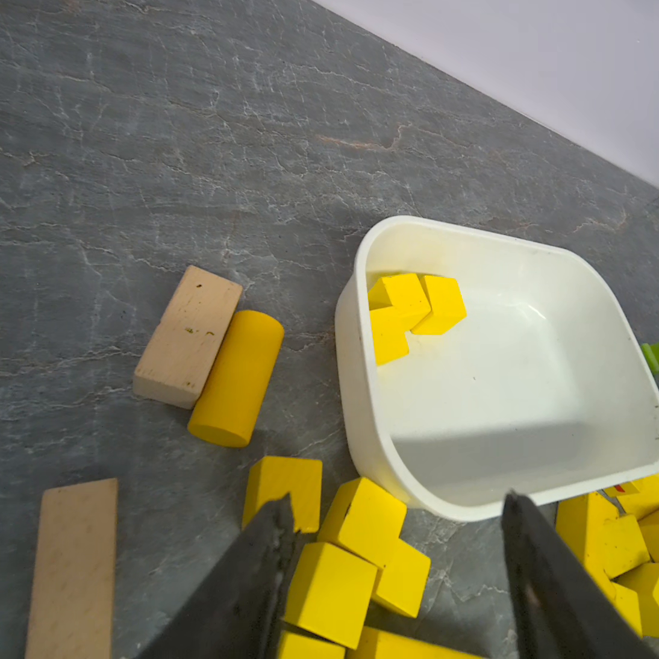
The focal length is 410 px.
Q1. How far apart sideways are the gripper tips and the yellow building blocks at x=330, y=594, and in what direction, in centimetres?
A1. left: 2.5

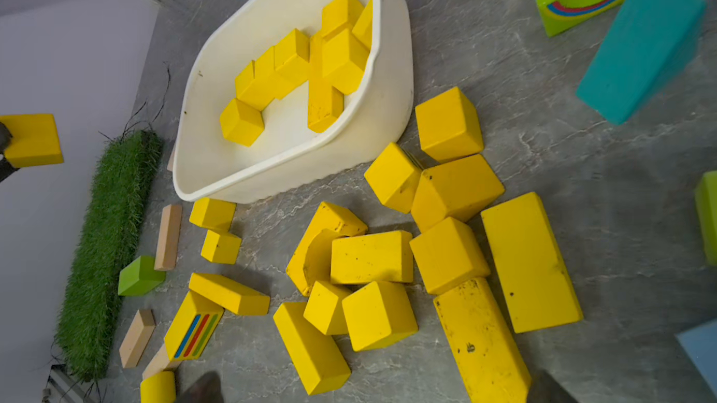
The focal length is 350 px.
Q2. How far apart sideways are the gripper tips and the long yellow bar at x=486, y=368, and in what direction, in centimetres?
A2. right: 5.6

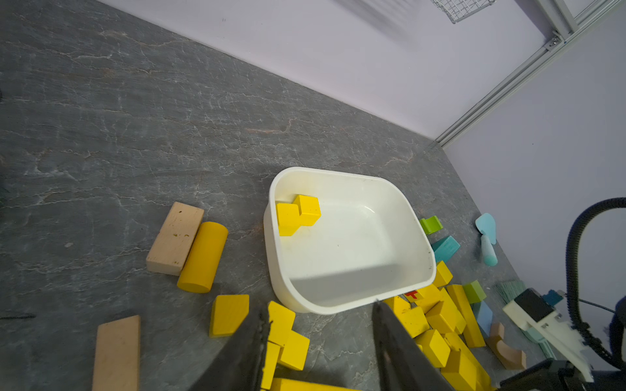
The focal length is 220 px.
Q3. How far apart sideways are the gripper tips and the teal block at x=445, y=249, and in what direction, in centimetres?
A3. right: 25.2

